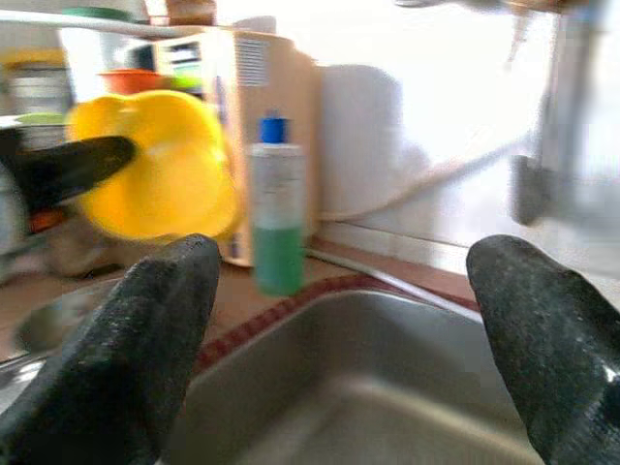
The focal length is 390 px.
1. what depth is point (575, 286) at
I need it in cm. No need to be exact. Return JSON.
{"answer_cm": 7}
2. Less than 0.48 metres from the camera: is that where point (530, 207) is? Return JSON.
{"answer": true}
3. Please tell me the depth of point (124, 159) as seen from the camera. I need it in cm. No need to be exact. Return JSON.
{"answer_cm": 29}
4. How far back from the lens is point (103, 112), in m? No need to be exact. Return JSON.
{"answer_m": 0.29}
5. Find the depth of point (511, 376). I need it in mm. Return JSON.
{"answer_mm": 79}
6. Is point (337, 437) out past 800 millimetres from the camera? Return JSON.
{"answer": false}
